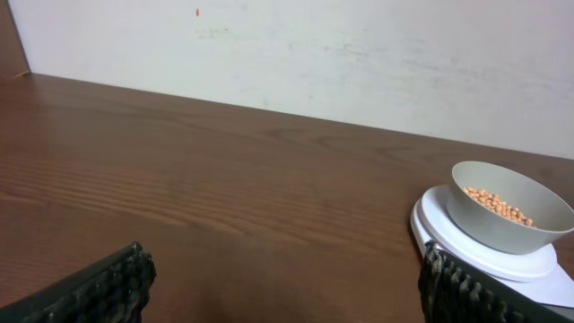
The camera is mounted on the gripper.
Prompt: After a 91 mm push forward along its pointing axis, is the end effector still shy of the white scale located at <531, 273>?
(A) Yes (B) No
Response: A

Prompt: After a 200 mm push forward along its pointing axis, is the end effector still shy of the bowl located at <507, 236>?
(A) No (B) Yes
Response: A

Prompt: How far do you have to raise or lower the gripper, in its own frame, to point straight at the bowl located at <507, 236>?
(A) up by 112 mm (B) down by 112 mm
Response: B

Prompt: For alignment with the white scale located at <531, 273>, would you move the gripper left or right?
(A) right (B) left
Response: A

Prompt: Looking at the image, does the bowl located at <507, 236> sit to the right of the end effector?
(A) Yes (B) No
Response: A

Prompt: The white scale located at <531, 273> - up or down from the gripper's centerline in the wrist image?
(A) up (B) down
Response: B

